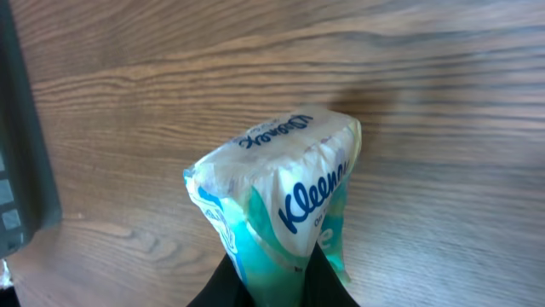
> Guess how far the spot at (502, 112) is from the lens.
Approximately 119 mm.
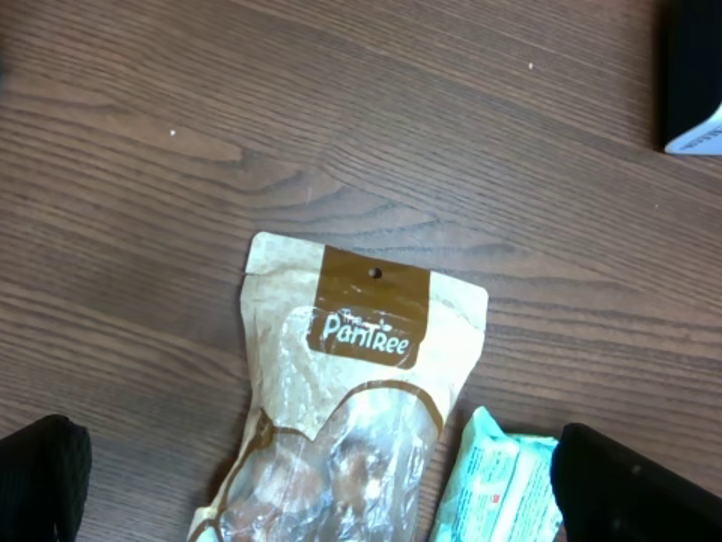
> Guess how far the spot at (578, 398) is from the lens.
Approximately 337 mm.
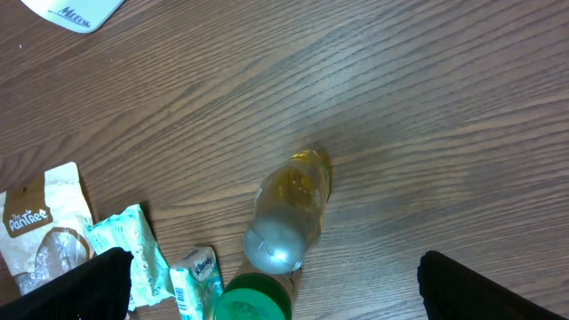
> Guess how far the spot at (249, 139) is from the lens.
Approximately 306 mm.
